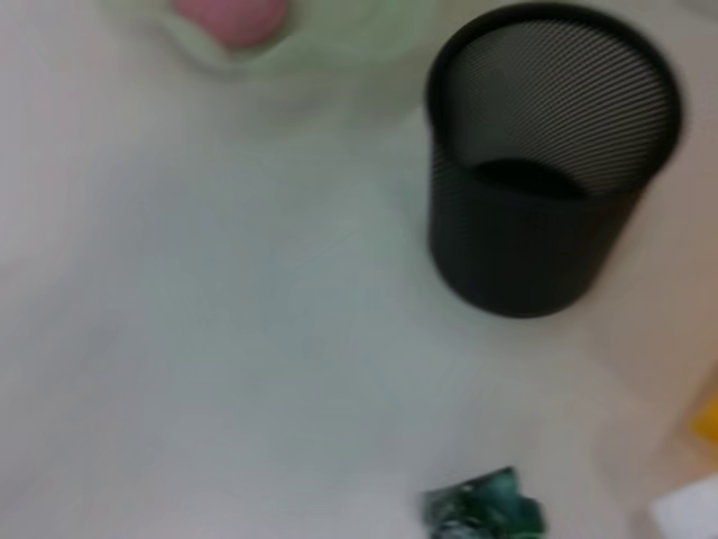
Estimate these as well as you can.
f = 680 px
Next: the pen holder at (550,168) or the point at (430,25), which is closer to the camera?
The pen holder at (550,168) sits closer.
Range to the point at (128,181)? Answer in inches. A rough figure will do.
It's about 14 inches away.
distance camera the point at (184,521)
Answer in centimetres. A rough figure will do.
Roughly 27 centimetres.
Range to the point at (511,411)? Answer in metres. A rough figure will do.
The point at (511,411) sits about 0.29 metres away.
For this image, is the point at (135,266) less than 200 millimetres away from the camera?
No.
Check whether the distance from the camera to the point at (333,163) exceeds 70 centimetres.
No.
